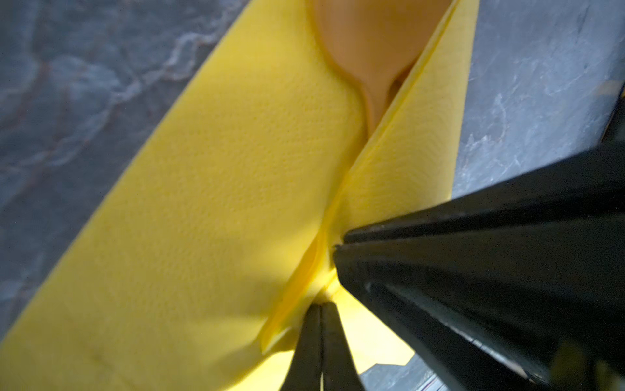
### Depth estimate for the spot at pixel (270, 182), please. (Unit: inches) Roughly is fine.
around 3 inches

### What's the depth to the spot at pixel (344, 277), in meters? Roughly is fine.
around 0.08 meters

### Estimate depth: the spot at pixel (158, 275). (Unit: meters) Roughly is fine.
around 0.06 meters

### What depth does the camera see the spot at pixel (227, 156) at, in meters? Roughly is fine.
around 0.06 meters

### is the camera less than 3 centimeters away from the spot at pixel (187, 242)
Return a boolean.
false

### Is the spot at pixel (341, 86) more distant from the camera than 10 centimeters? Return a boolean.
false

